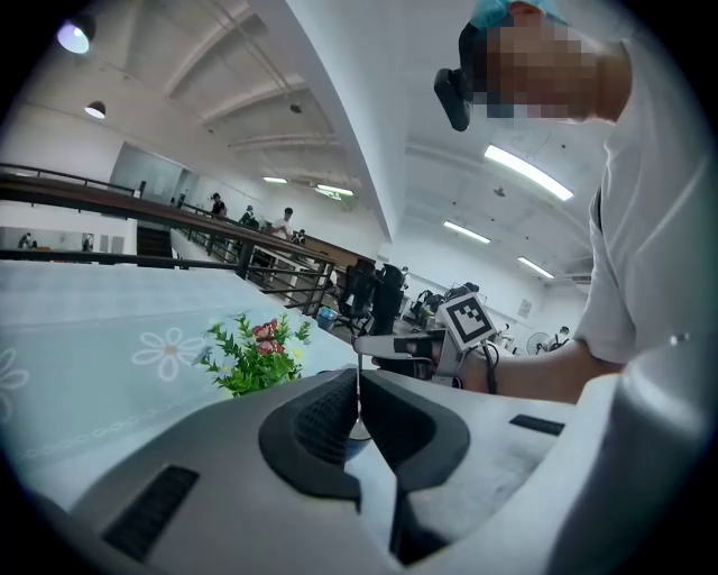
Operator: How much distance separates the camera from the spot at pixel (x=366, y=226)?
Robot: The spot at pixel (x=366, y=226) sits about 5363 millimetres away.
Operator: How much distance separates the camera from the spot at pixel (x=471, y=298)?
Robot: The spot at pixel (x=471, y=298) sits about 213 millimetres away.
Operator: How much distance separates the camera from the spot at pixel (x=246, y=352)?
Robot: The spot at pixel (x=246, y=352) sits about 188 millimetres away.
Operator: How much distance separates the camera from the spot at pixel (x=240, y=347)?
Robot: The spot at pixel (x=240, y=347) sits about 184 millimetres away.
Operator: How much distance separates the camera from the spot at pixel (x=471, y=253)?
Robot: The spot at pixel (x=471, y=253) sits about 4575 millimetres away.
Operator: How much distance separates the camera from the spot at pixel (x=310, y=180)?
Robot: The spot at pixel (x=310, y=180) sits about 5175 millimetres away.
